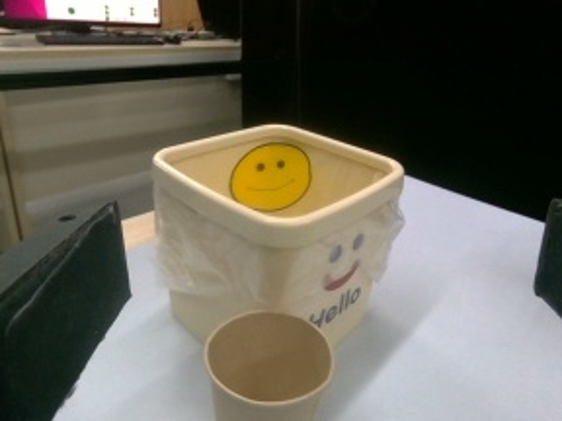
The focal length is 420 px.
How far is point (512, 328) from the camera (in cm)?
39.0
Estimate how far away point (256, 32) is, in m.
1.556
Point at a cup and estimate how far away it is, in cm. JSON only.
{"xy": [268, 367], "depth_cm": 28.1}
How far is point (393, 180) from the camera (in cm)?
31.6
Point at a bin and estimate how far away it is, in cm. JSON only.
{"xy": [278, 229], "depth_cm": 24.6}
